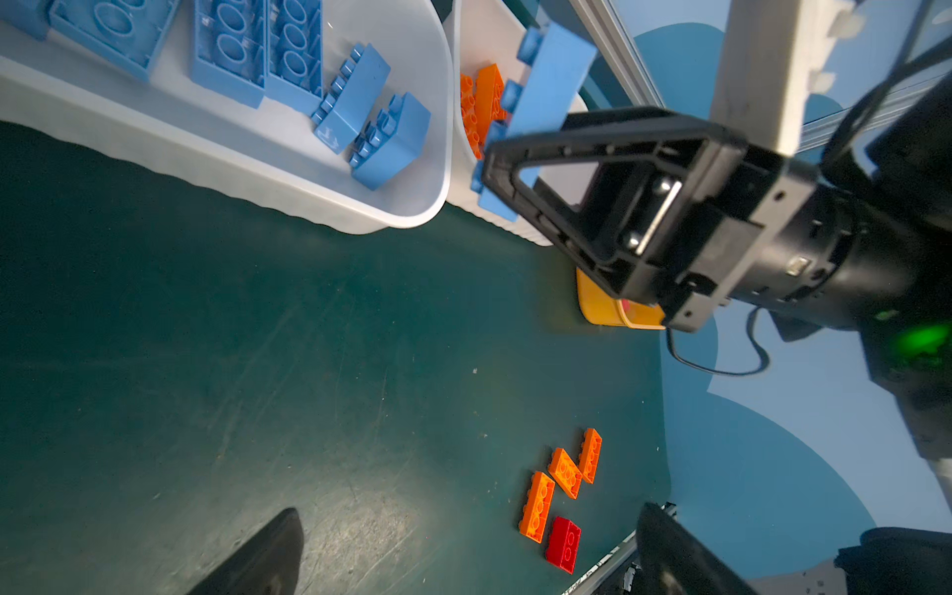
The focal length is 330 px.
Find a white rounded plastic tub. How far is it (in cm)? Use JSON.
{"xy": [176, 145], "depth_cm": 13.0}
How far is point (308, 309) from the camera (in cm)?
21.9
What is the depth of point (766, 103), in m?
0.11
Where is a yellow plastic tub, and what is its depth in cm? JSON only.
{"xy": [603, 311], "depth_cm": 46.7}
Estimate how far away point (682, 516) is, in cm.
73.8
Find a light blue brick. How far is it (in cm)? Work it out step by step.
Position in the image: (388, 145)
Endpoints: (355, 178), (424, 106)
Span in pixels = √((424 − 355)² + (178 − 106)²) = 100 px
Physical span ≈ 6.9 cm
Distance from the camera = focal length × physical span / span in pixels = 330 × 6.9 / 100 = 22.8 cm
